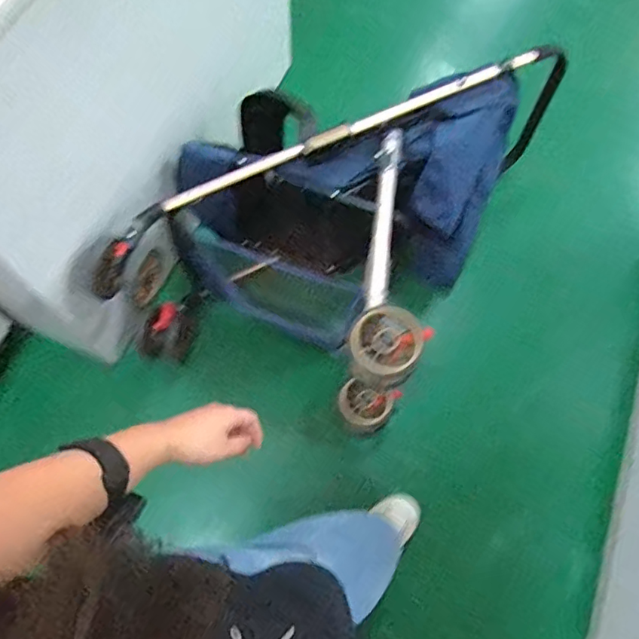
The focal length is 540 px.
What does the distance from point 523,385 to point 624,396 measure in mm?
263

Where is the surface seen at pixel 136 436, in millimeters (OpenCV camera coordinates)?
(-182, 116, 535)

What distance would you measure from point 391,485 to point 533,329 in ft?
2.13

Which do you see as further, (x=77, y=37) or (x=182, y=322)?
(x=182, y=322)

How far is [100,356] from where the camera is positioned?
1.53 meters

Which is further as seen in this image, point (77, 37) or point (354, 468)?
point (354, 468)

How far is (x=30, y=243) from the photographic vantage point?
1.27m

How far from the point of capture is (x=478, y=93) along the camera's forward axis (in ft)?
4.36

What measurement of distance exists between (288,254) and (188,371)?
18.66 inches

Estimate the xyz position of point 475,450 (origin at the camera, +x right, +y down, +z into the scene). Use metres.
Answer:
(0.452, 0.380, 1.558)

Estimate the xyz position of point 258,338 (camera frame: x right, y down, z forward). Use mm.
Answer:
(-185, 58, 1638)

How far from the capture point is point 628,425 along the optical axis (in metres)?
1.45

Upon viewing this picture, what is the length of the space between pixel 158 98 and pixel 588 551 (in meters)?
1.53

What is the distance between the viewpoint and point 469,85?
132.4cm

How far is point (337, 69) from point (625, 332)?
155.6 cm

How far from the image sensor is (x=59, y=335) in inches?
59.46

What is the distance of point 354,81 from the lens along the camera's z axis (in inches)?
91.79

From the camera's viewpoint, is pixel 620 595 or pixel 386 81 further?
pixel 386 81

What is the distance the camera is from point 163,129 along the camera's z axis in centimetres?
129.9

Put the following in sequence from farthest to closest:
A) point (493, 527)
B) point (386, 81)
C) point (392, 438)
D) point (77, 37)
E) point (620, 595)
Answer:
point (386, 81), point (392, 438), point (493, 527), point (620, 595), point (77, 37)

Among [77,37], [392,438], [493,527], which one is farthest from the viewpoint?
[392,438]

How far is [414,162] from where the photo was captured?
4.287 feet

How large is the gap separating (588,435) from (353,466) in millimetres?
653
